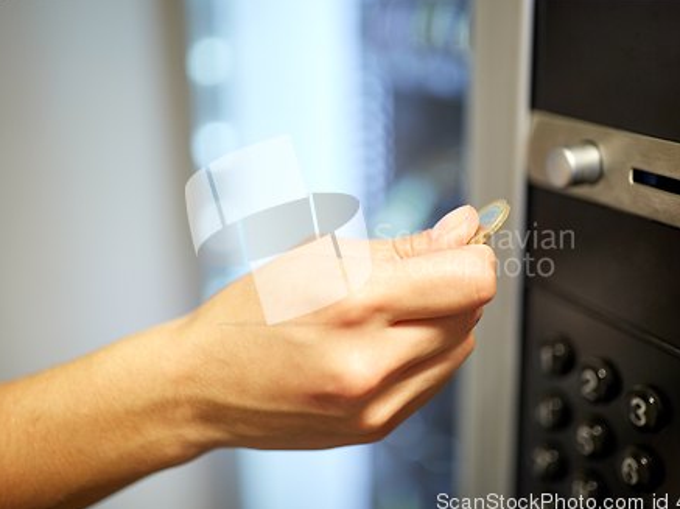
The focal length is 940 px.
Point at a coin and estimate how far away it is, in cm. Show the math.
Position in the image: (490, 221)
Edges: (473, 243), (504, 201)
Size in pixels = sqrt((504 - 473)^2 + (243 - 201)^2) = 52 px
Actual size ≈ 2.3 cm
Depth = focal length * actual size / size in pixels = 940 * 2.3 / 52 = 41.6 cm
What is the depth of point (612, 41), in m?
0.407
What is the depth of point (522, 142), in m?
0.465
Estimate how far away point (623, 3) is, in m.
0.398
